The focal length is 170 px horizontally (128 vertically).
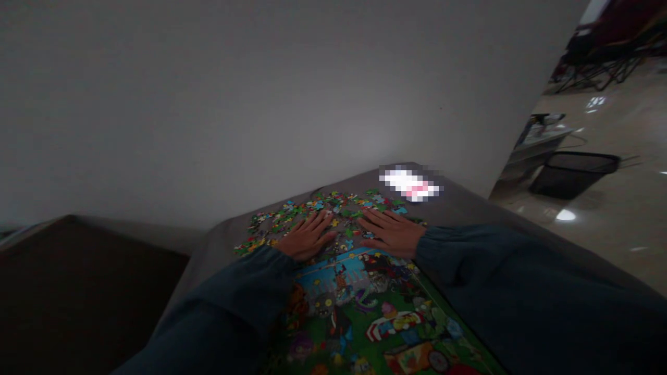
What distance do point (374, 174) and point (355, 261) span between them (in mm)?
325

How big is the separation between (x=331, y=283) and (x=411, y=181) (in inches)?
13.44

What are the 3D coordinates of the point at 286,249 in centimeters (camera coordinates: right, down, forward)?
(-10.2, 16.0, 32.9)

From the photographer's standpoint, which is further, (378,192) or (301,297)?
(378,192)

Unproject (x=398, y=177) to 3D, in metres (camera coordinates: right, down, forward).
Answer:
(0.165, -0.039, 0.456)

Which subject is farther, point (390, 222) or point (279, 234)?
point (279, 234)

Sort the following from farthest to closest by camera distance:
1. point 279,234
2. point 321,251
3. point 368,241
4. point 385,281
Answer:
1. point 279,234
2. point 321,251
3. point 368,241
4. point 385,281

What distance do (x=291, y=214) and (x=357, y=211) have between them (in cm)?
19.2

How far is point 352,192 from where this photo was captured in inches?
18.81

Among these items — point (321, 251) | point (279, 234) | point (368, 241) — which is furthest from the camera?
point (279, 234)

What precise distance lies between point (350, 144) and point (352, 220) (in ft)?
1.223

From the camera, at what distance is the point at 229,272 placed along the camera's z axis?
0.231 m

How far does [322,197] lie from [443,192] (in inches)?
12.19

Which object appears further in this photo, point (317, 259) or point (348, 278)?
point (317, 259)

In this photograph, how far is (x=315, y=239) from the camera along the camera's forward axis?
0.351 metres

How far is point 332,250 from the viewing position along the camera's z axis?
1.111ft

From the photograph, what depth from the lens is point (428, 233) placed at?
253 millimetres

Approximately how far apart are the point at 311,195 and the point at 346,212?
149 millimetres

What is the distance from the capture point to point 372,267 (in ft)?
0.952

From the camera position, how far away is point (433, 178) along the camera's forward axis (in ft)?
1.272

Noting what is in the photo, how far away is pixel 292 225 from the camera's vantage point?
43.3cm

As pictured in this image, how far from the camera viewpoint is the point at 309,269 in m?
0.321

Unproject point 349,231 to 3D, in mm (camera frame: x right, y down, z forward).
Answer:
(25, 128, 370)
